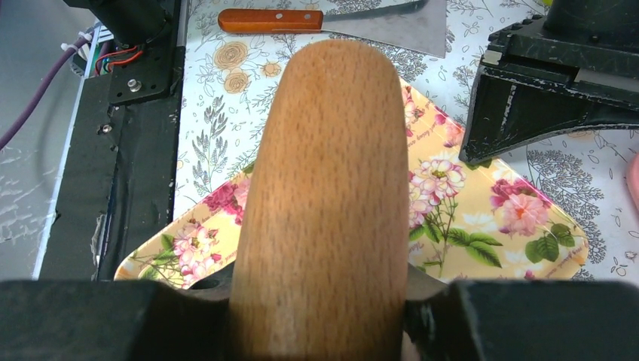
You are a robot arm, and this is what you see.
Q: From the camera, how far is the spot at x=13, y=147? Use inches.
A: 13.9
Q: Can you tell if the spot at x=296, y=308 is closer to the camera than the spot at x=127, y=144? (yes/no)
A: Yes
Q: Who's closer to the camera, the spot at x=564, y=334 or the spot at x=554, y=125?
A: spot at x=564, y=334
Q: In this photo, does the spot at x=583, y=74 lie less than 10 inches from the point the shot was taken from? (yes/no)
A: Yes
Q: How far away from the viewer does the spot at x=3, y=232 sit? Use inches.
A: 12.3
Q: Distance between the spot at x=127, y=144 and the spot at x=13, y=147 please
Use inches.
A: 5.6
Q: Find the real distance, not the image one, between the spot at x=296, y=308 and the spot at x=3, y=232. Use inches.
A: 15.8
